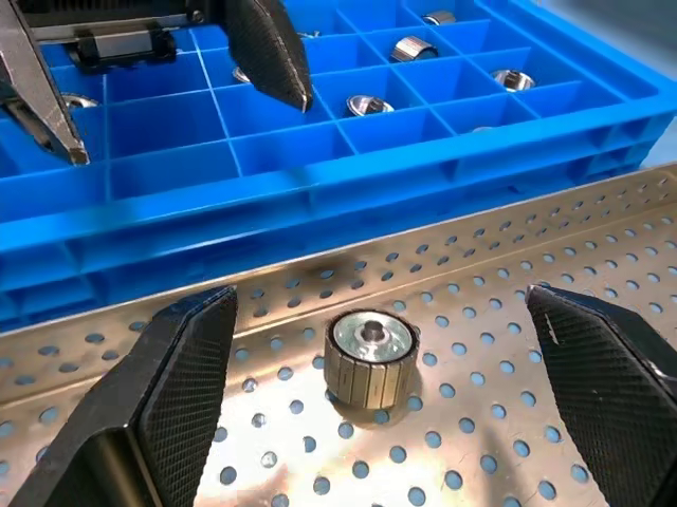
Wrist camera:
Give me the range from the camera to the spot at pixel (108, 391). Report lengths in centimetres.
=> Approx. 6.1 cm
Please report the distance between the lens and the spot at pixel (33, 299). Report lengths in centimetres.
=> Approx. 15.0 cm
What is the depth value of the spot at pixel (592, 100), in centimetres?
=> Approx. 25.3 cm
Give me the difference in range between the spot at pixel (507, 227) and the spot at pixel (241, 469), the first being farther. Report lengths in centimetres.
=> Approx. 5.3 cm
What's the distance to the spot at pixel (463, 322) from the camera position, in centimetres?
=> Approx. 19.3 cm
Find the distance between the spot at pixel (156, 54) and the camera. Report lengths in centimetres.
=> Approx. 15.1 cm
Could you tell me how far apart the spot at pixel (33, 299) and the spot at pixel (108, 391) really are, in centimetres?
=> Approx. 11.8 cm
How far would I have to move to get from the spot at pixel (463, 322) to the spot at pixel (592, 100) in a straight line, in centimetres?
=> Approx. 17.1 cm
